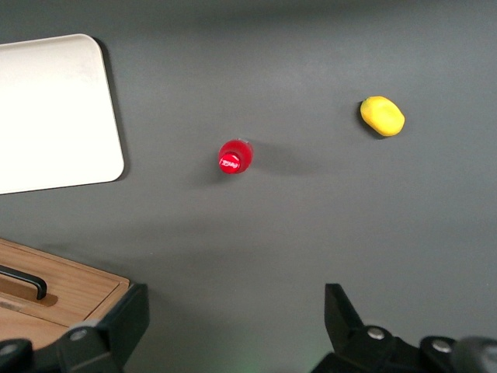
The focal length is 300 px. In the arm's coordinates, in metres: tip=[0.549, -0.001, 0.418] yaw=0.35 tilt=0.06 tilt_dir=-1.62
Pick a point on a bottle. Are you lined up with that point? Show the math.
Bottle: pixel (235, 157)
Going straight down, the gripper lands at: (252, 175)
Error right in the picture ≈ -0.019 m
Error up in the picture ≈ 0.048 m
Picture right, in the arm's axes = (cos(yaw), sin(yaw)) = (cos(0.35), sin(0.35)) = (0.939, 0.343)
Picture up, in the arm's axes = (-sin(yaw), cos(yaw)) = (-0.343, 0.939)
Move = error right * picture right + error up * picture up = -0.019 * (0.939, 0.343) + 0.048 * (-0.343, 0.939) = (-0.034, 0.039) m
New position = tip + move = (0.549, -0.001) + (-0.034, 0.039) = (0.515, 0.038) m
Distance to move = sqrt((-0.034)^2 + 0.039^2) = 0.052 m
Lined up (within 0.02 m)? 0.052 >= 0.02, so no
